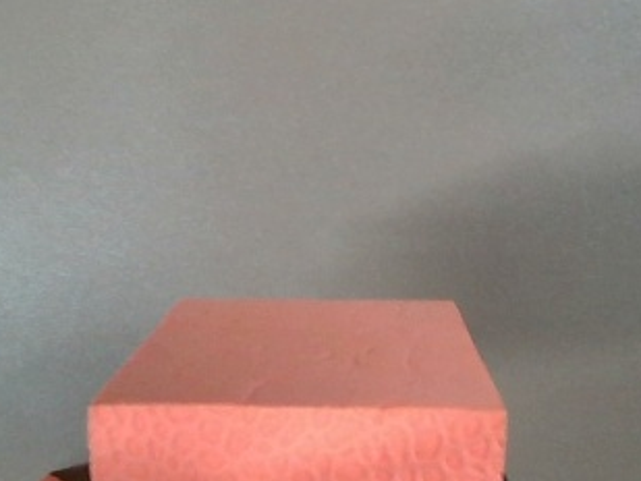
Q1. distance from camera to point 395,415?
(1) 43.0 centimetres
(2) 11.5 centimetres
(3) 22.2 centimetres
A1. 2

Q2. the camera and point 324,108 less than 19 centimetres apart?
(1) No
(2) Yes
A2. 1

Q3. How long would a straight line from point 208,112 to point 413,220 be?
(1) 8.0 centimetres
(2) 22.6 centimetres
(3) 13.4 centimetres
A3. 1

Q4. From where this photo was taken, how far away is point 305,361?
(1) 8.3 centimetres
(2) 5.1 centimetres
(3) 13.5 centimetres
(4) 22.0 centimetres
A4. 3

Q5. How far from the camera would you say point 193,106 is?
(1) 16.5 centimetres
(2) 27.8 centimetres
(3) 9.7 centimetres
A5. 2

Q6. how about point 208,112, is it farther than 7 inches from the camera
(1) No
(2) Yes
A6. 2

